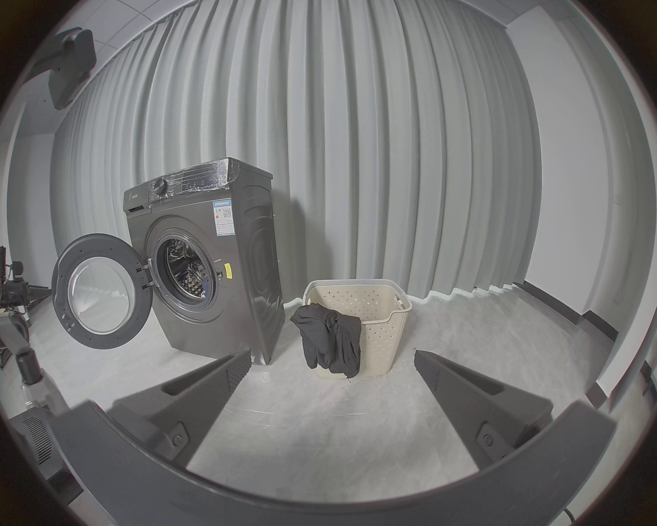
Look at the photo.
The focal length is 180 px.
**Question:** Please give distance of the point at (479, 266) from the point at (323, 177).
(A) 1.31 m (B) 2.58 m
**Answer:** (A)

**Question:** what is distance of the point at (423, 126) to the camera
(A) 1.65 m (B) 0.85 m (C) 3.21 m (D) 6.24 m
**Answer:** (B)

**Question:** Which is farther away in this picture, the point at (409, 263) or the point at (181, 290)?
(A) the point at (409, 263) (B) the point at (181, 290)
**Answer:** (A)

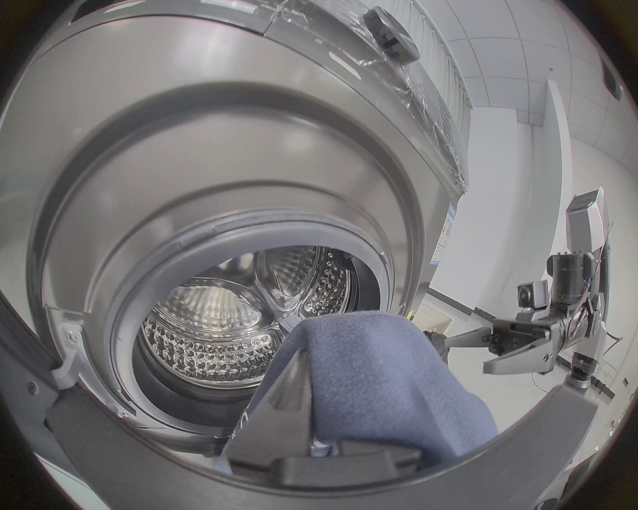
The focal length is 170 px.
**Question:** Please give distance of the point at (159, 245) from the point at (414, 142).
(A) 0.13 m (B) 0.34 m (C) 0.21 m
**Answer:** (C)

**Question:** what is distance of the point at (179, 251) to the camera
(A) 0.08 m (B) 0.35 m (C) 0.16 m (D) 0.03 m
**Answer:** (A)

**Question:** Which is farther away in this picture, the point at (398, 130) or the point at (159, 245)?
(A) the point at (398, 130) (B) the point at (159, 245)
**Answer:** (A)

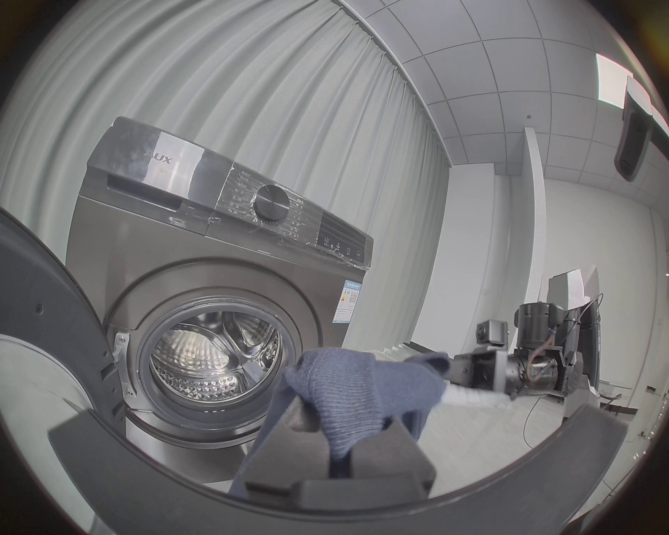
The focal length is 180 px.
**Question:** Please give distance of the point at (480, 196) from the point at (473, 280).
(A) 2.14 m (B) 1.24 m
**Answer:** (B)

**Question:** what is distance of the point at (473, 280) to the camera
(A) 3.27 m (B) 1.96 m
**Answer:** (B)

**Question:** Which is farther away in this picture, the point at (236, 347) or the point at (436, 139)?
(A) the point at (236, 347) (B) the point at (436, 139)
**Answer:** (B)

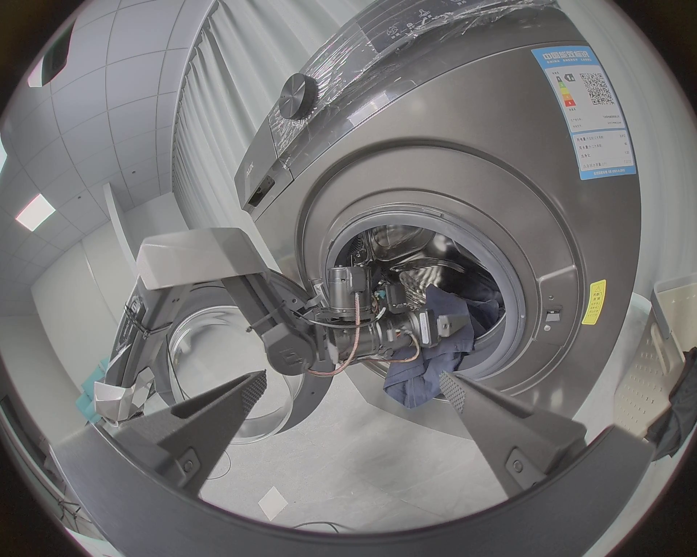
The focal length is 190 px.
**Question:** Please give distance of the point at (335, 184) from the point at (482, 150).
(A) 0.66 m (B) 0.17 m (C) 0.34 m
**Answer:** (B)

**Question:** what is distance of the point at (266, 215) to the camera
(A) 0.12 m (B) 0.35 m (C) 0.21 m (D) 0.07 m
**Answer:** (B)

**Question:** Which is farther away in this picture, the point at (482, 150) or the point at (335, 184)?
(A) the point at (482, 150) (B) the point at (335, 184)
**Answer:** (B)

